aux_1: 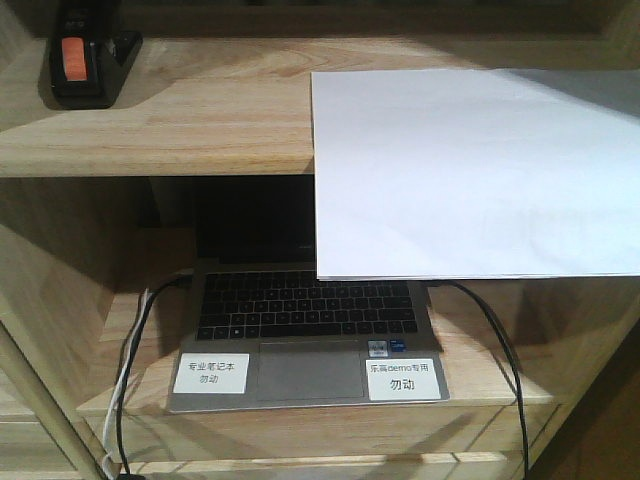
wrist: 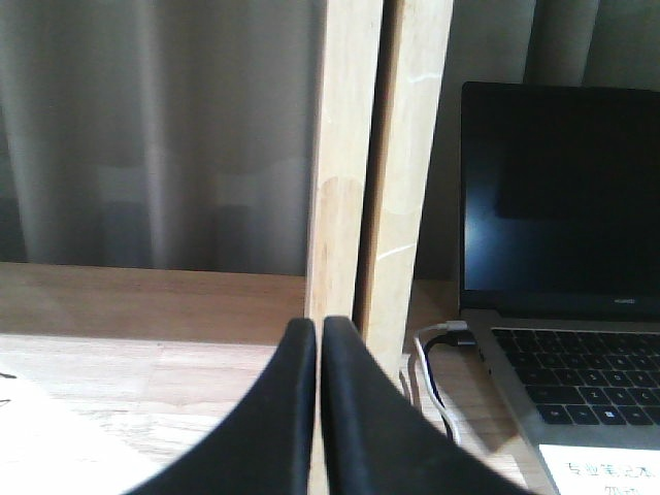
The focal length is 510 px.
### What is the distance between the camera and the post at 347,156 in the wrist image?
204 millimeters

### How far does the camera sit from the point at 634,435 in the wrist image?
324 millimeters

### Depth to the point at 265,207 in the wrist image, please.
608 millimeters

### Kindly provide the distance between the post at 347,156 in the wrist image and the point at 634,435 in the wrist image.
275 millimeters

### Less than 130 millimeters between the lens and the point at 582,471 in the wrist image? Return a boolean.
false

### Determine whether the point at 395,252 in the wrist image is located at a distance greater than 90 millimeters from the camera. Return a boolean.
true

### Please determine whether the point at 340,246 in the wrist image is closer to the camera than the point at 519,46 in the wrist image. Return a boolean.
true

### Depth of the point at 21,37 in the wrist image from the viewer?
537 millimeters

